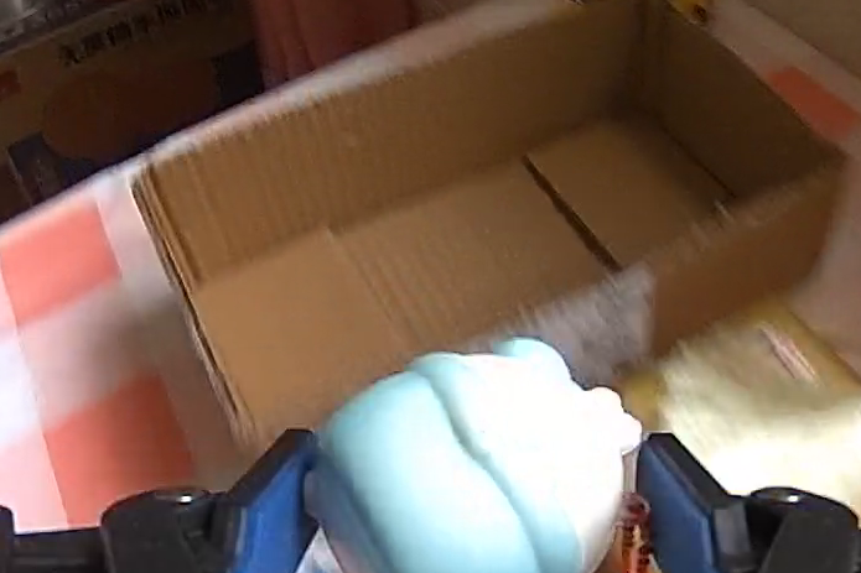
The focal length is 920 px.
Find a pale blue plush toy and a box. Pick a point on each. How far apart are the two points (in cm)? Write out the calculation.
Pale blue plush toy: pixel (468, 486), depth: about 11.7 cm
Box: pixel (592, 180), depth: about 39.5 cm
Offset across the image: about 7.5 cm
Depth offset = 39.5 - 11.7 = 27.8 cm
Total distance = sqrt(offset across the image^2 + depth offset^2) = sqrt(7.5^2 + 27.8^2) = 28.8 cm
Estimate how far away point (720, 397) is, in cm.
24.5
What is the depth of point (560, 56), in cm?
38.8
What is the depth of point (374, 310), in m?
0.35
